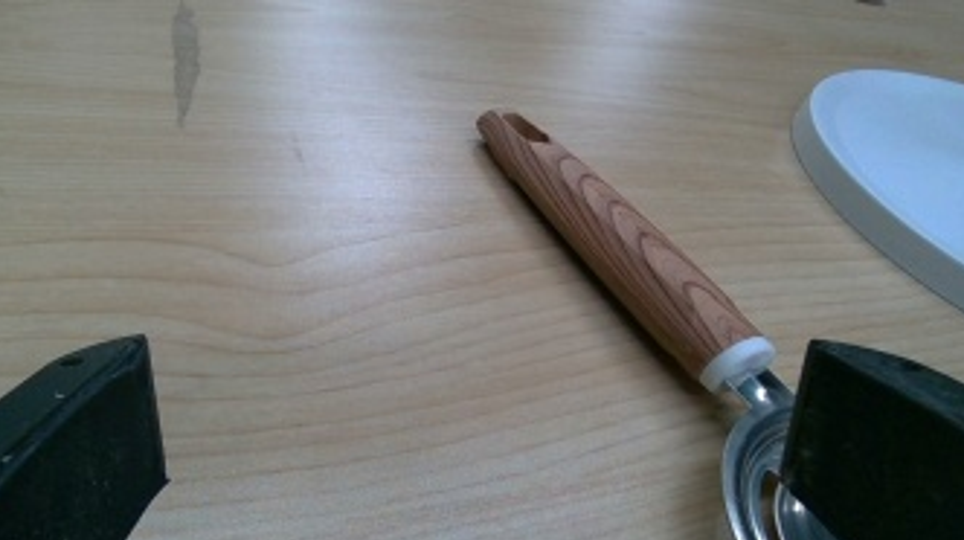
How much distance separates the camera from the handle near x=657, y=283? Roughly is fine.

About 0.16 m.

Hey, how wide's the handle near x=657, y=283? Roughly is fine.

About 0.02 m.

